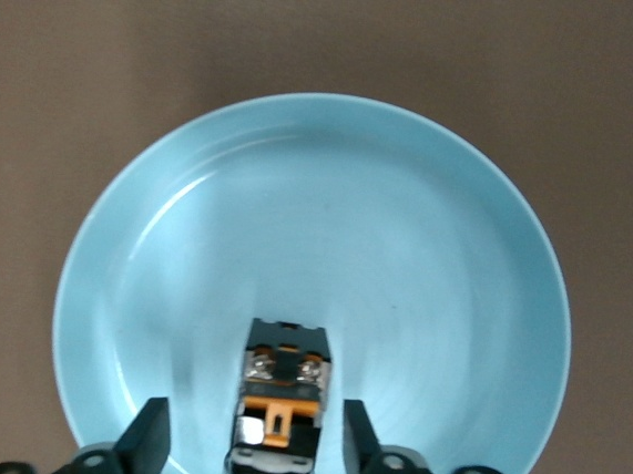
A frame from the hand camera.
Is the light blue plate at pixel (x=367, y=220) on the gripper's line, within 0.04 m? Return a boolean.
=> False
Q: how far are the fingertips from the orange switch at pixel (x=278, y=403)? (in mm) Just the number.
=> 33
